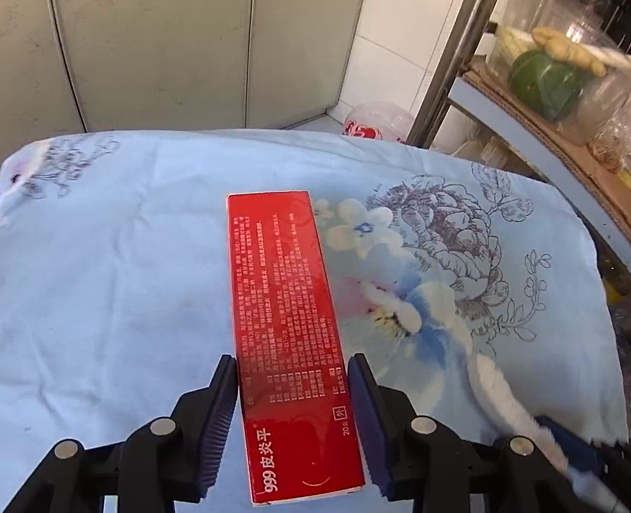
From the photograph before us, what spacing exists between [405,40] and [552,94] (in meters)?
0.598

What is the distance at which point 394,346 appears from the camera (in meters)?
0.181

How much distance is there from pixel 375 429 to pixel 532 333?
188 mm

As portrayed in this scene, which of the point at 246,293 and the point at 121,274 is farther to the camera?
the point at 121,274

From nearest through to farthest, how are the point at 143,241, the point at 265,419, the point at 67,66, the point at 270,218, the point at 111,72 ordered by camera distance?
the point at 265,419 < the point at 270,218 < the point at 143,241 < the point at 67,66 < the point at 111,72

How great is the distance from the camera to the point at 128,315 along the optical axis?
159mm

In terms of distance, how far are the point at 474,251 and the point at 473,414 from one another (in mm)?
119

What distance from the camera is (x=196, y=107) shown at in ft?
2.260

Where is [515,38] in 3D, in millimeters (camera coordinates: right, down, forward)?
(267, -290, 314)

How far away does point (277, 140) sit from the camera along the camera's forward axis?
236 mm

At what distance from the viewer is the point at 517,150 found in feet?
1.201

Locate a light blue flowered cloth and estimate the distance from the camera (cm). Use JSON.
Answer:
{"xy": [89, 291], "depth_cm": 16.1}

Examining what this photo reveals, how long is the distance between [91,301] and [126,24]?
1.797ft

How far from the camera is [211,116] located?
0.745 meters

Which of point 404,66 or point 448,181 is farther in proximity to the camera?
point 404,66

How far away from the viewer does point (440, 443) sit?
0.069 metres

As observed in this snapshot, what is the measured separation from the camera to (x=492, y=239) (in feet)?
0.788

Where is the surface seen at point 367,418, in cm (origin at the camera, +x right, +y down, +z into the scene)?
(1.6, 4.8, 9.1)

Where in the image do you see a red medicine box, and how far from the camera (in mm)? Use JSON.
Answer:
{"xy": [291, 346], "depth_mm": 125}
